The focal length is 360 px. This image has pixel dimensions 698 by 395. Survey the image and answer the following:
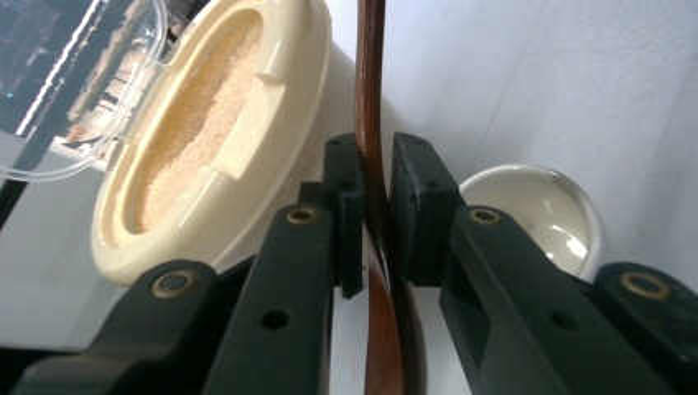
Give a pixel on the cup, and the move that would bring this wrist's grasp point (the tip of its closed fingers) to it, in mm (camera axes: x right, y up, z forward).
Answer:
(535, 218), offset (75, -13, 44)

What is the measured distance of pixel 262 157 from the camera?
0.455ft

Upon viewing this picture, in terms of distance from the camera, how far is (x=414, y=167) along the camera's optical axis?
92mm

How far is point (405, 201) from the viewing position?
9.1cm

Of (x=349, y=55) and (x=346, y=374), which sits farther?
(x=349, y=55)

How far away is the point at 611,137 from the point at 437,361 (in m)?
0.159

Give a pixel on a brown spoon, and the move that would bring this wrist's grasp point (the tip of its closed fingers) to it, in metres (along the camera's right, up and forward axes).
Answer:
(372,74), offset (0.002, 0.029, -0.009)

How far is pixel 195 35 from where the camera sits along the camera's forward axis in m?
0.243

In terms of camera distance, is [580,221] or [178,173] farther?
[178,173]

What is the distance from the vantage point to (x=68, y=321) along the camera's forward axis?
1.521 meters

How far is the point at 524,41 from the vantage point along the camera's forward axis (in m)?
0.251

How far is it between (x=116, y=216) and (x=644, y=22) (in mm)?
333

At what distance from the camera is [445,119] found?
0.269m

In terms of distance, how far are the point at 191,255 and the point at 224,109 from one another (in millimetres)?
121

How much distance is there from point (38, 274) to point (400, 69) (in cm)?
175.3

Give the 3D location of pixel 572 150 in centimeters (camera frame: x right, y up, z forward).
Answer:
(12.7, 2.7, 20.2)

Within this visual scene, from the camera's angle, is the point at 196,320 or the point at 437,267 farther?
the point at 437,267

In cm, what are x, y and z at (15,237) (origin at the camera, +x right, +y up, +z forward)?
(-127.9, -15.3, 136.0)

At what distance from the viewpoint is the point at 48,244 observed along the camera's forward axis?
1.429 metres
